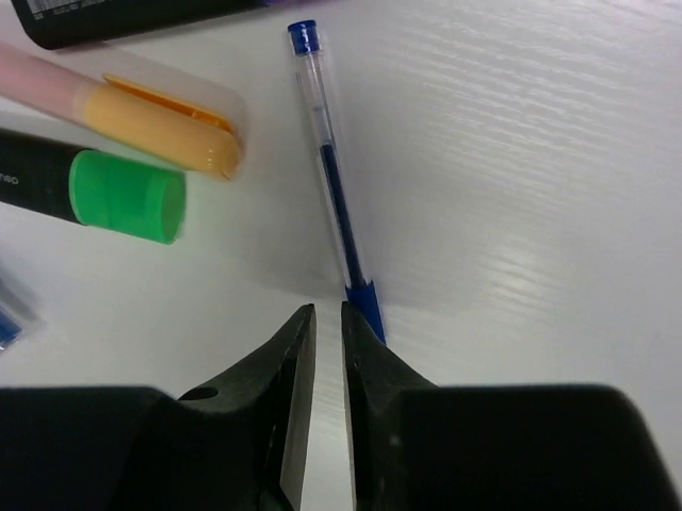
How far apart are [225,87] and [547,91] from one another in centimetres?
9.7

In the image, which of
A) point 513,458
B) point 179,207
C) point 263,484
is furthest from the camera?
point 179,207

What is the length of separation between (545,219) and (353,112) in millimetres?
71

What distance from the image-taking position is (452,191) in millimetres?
138

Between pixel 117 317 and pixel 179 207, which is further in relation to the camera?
pixel 117 317

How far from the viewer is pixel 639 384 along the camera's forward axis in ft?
0.531

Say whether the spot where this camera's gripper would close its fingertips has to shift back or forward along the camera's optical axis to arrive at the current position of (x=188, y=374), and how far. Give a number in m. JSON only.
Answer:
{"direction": "forward", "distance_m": 0.042}

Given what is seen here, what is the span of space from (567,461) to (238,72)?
13.2cm

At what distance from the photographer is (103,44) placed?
131 millimetres

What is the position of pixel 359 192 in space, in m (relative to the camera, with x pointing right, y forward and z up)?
(0.006, 0.142, 0.022)

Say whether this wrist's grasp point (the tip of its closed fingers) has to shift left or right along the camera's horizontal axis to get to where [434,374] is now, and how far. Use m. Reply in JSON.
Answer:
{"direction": "right", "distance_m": 0.043}

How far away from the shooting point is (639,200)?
131 mm

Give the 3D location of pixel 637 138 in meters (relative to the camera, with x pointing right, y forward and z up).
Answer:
(0.087, 0.123, 0.035)

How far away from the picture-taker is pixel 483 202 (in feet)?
0.452

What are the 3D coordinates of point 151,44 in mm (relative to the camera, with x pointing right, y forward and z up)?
(-59, 129, 66)

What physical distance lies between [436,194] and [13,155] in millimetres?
140

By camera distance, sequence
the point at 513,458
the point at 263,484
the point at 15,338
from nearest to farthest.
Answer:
the point at 513,458, the point at 263,484, the point at 15,338

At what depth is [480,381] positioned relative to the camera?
17.1 cm

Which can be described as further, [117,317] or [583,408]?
[117,317]

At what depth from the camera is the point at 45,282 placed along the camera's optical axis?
17.8 cm

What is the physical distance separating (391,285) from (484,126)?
0.208ft

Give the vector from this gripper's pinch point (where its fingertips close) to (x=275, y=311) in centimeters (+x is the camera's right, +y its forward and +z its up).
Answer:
(-2.2, 1.9, -0.2)

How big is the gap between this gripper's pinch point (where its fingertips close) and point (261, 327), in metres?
0.038

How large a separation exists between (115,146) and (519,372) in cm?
17.1

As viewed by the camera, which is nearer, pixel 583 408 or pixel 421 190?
pixel 583 408

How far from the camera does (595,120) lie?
12.2 cm

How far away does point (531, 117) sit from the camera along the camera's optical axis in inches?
4.89
